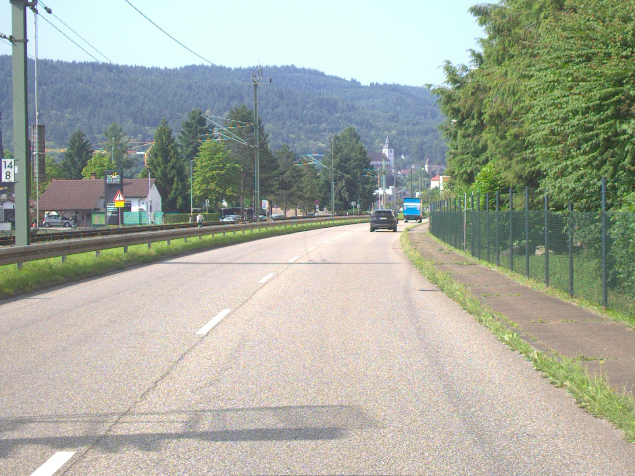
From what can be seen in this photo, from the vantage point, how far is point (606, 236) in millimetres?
20840

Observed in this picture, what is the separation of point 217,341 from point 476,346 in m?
2.92

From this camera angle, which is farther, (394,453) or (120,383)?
(120,383)

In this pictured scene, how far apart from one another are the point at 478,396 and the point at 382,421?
5.52 ft

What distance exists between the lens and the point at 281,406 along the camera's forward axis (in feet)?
34.4

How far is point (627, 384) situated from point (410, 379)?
80.0 inches

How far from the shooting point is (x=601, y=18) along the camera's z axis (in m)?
20.5

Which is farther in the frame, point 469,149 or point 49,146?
point 469,149

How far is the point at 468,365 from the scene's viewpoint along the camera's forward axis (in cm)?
1334

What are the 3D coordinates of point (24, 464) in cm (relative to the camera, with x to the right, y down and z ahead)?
(-175, 134, 811)

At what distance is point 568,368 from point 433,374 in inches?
49.7

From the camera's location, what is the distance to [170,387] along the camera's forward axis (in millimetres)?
11522

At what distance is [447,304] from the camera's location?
21860mm

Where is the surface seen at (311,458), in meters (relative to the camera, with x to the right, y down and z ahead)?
(-0.04, 1.35, 8.38)

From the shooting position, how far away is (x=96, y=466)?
808cm

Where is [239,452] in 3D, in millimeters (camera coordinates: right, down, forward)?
(-487, 1327, 8495)

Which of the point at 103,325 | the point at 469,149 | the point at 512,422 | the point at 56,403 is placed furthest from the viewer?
the point at 469,149

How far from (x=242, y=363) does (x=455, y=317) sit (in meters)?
6.13

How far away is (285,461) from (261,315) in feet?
36.5

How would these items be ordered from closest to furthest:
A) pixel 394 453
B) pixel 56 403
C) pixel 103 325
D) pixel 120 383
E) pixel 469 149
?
pixel 394 453 → pixel 56 403 → pixel 120 383 → pixel 103 325 → pixel 469 149

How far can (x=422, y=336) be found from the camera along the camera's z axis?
53.4 ft

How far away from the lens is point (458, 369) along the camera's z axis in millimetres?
12983

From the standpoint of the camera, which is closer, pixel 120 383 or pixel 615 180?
pixel 120 383
